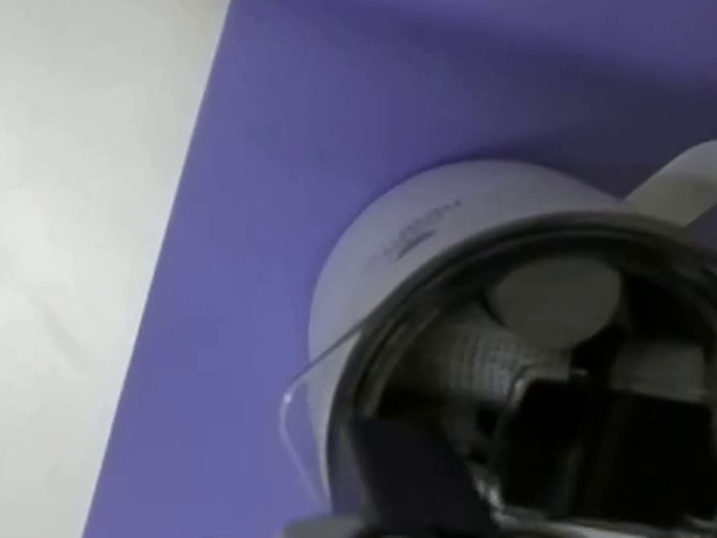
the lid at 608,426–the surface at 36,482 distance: 16.5 centimeters
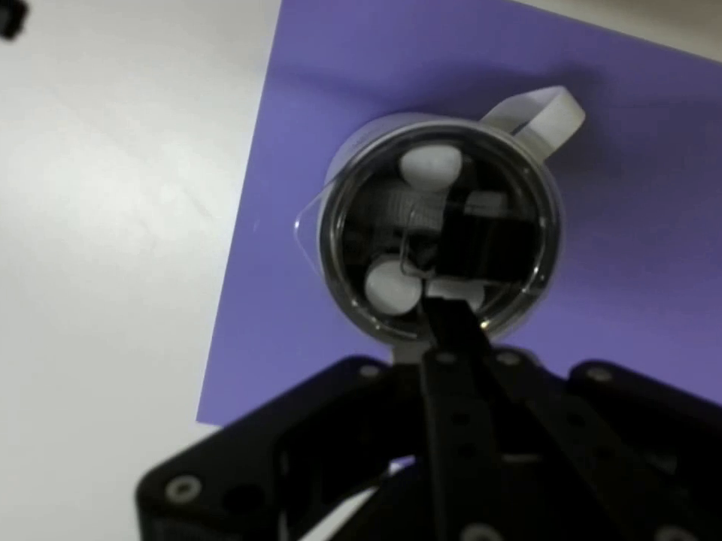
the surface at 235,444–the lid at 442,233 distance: 12.4 centimeters
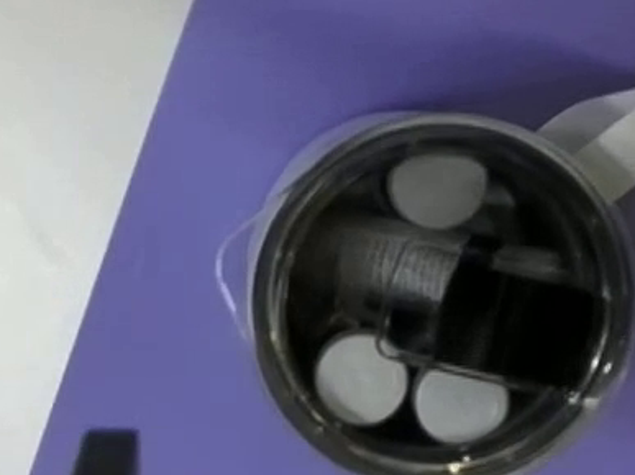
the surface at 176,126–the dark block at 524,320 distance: 13.6 centimeters
